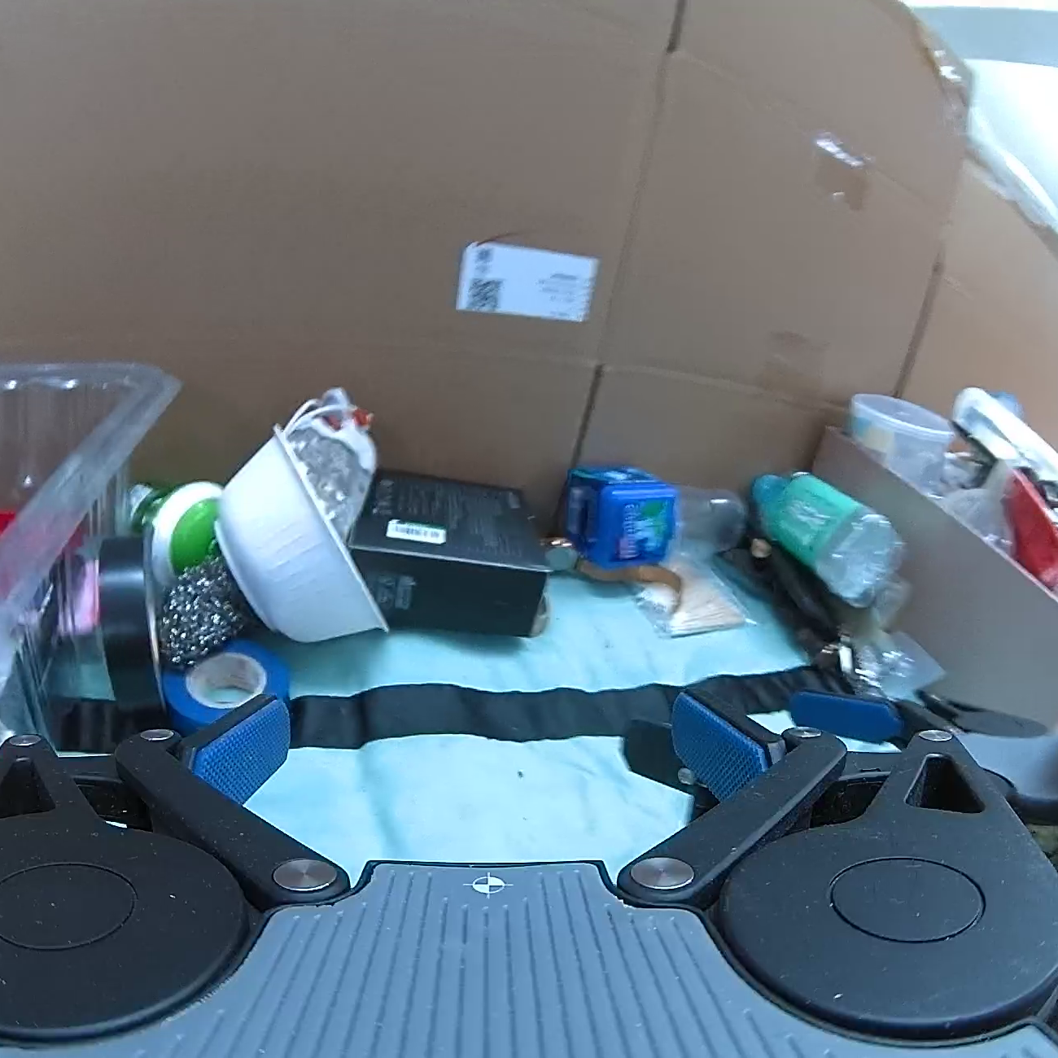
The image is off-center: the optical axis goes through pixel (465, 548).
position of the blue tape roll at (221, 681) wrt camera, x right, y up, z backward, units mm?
-113, -57, -244
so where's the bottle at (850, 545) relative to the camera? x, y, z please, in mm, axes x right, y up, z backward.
235, 3, -339
